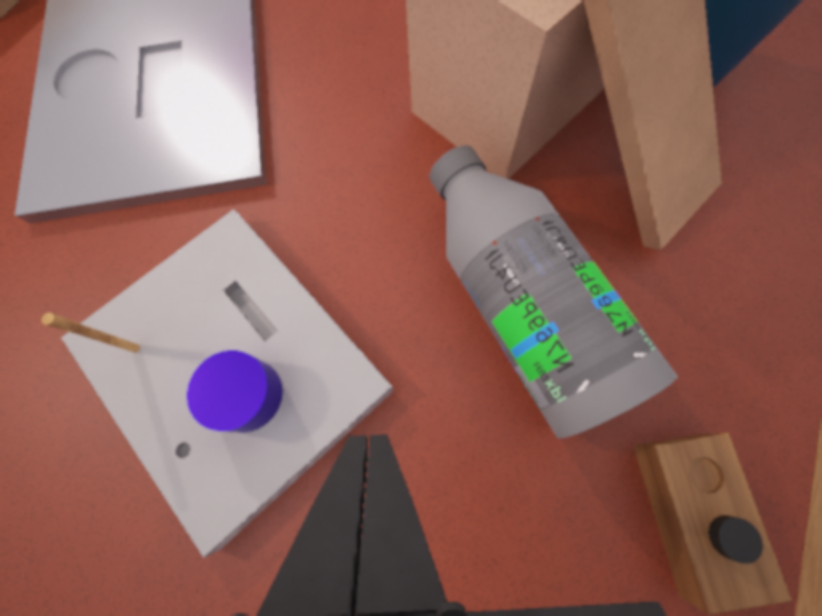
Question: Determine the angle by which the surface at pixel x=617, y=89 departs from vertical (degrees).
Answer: 1°

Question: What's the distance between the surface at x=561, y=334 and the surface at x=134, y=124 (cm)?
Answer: 31 cm

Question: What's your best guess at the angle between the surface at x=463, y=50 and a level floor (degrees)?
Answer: 90°

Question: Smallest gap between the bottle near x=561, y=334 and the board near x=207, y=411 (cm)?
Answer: 6 cm

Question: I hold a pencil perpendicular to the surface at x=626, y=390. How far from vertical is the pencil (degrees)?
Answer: 7°

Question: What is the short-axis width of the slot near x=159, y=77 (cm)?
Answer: 3 cm

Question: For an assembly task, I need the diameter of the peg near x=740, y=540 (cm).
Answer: 2 cm

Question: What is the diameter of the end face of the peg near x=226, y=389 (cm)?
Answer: 4 cm

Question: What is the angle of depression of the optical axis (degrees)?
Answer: 72°

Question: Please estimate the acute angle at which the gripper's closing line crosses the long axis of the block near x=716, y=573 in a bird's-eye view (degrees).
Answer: 83°

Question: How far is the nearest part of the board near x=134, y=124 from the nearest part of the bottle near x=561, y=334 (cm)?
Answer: 11 cm

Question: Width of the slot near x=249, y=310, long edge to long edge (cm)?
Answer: 1 cm

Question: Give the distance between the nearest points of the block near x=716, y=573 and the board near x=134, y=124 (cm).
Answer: 27 cm

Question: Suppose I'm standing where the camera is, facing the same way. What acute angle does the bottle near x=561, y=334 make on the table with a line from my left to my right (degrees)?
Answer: 62°

